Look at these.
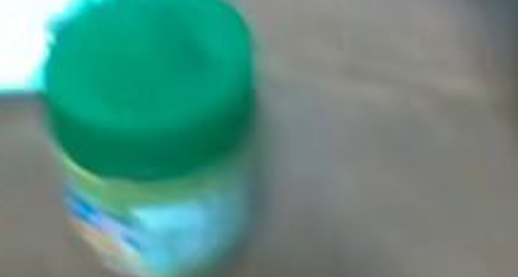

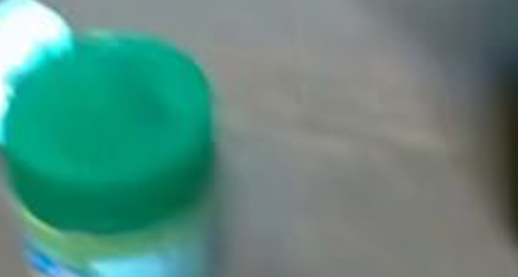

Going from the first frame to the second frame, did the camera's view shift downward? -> no
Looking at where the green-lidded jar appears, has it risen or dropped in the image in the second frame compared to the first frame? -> dropped
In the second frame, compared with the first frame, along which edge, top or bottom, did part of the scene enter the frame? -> top
